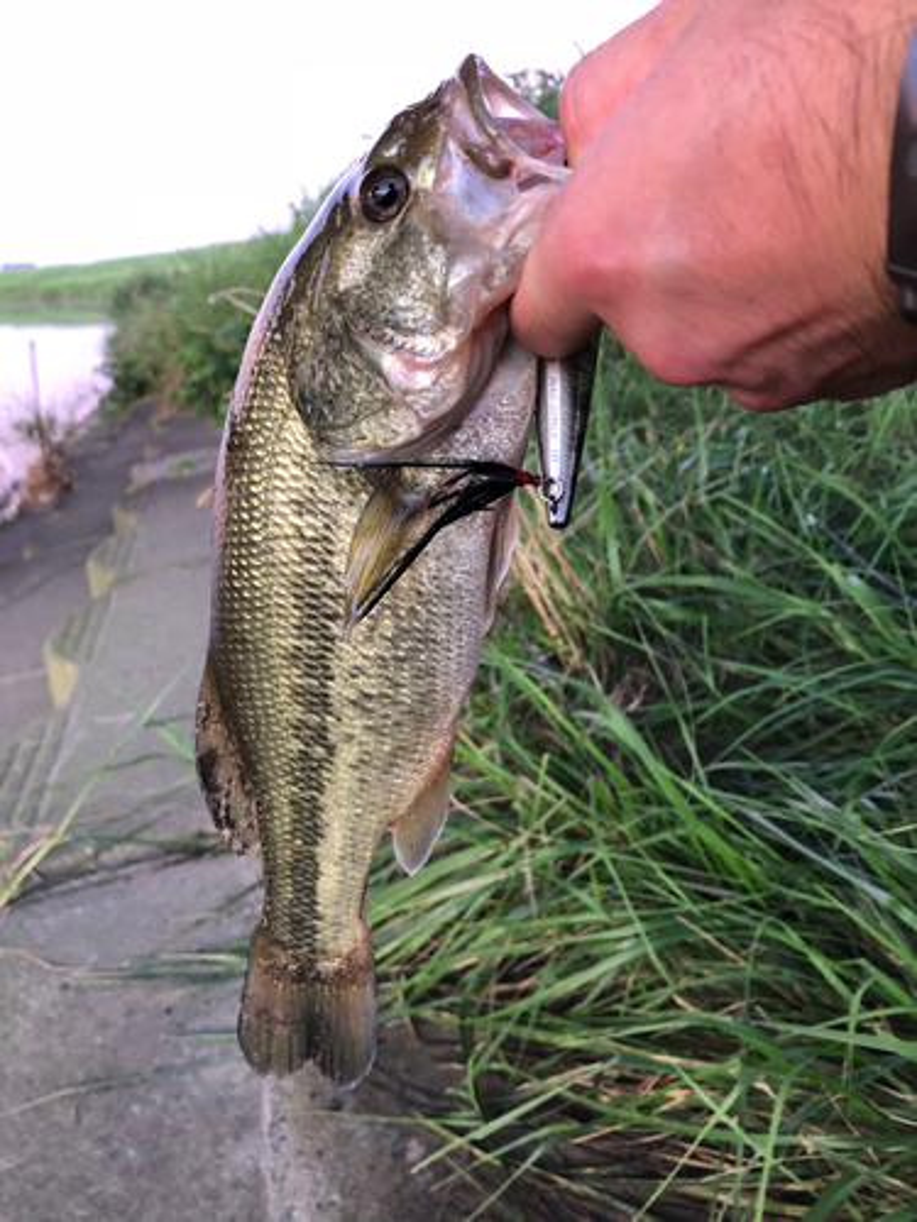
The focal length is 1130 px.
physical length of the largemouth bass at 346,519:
315 millimetres.
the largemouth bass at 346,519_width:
88 millimetres.
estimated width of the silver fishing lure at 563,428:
13 millimetres.
